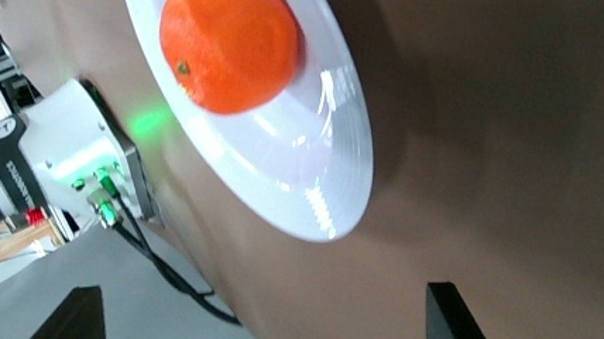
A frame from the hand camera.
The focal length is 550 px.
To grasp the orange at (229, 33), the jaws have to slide left.
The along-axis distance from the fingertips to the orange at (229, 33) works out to 99 millimeters.
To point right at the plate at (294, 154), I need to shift 7 millimeters to the right and 4 millimeters up.
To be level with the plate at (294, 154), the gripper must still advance 162 millimeters.
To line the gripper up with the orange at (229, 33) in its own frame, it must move 76 millimeters up.
